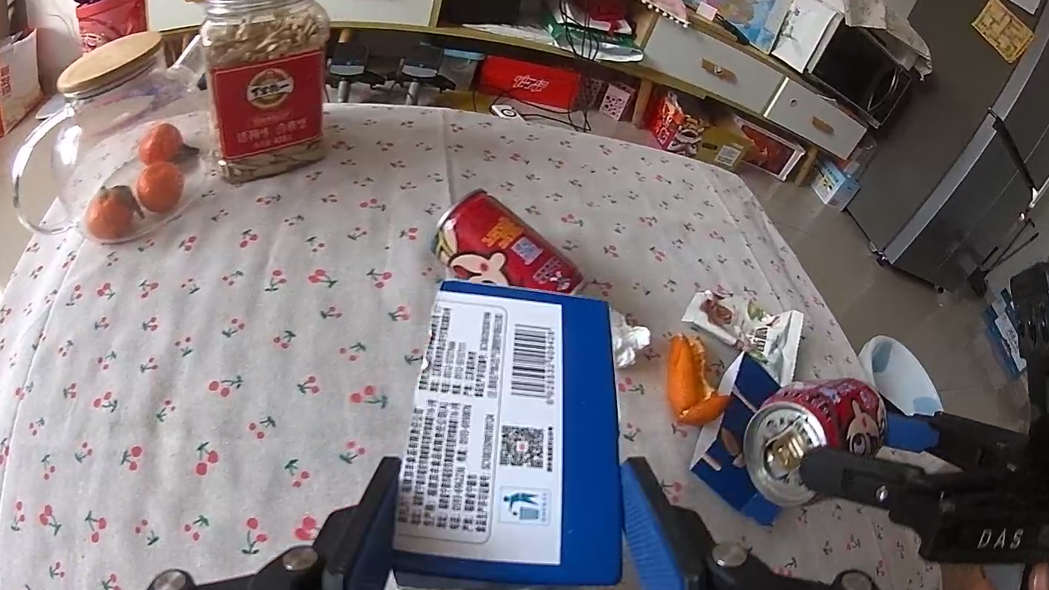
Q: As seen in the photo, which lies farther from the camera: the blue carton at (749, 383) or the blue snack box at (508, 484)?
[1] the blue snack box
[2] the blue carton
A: 2
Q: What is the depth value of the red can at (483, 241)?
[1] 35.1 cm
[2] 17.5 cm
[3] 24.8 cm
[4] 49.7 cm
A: 3
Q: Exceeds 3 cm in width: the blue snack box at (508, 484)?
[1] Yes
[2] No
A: 1
